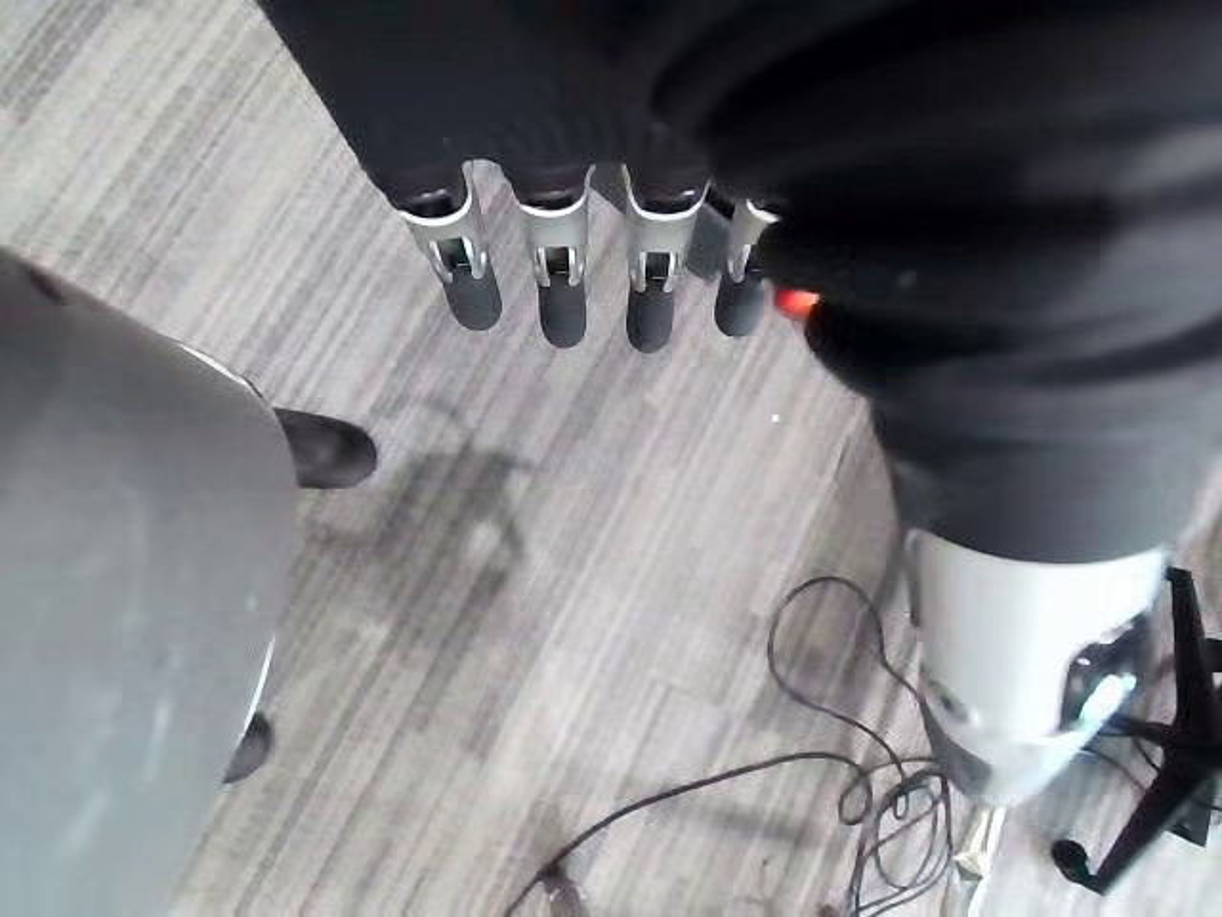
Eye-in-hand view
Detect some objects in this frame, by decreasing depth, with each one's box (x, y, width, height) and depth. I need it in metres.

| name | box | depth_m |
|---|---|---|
| black metal stand | [1052, 567, 170, 327] | 0.862 |
| thin black cable | [504, 575, 449, 342] | 0.817 |
| red object | [775, 288, 44, 33] | 0.698 |

